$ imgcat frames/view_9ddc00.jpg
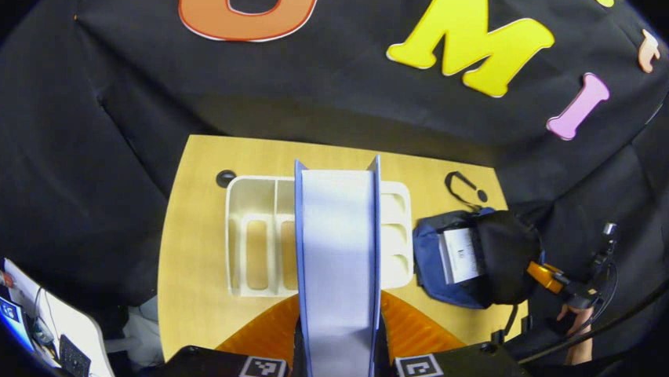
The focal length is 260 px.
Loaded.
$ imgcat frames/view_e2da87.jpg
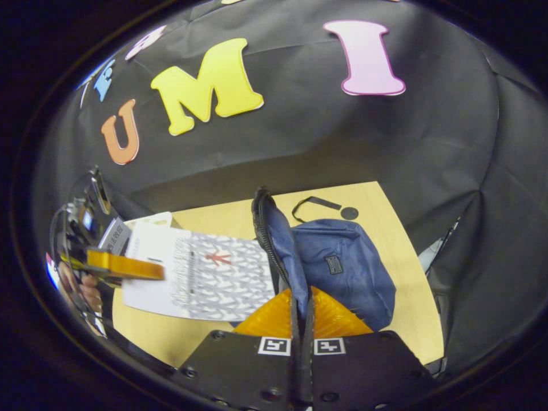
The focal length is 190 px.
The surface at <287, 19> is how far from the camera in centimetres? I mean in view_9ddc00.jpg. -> It's 35.5 cm away.
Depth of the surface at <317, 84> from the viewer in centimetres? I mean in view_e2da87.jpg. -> The depth is 39.3 cm.
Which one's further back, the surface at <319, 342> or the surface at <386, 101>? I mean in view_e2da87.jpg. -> I'd go with the surface at <386, 101>.
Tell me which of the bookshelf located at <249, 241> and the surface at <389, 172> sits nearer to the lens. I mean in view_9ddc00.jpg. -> The bookshelf located at <249, 241>, by the look of it.
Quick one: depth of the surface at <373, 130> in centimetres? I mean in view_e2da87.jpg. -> Its depth is about 46.3 cm.
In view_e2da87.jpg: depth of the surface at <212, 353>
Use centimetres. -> The camera is 5.1 cm from the surface at <212, 353>.
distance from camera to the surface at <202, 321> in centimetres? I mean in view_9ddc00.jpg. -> 39.0 cm from the camera.
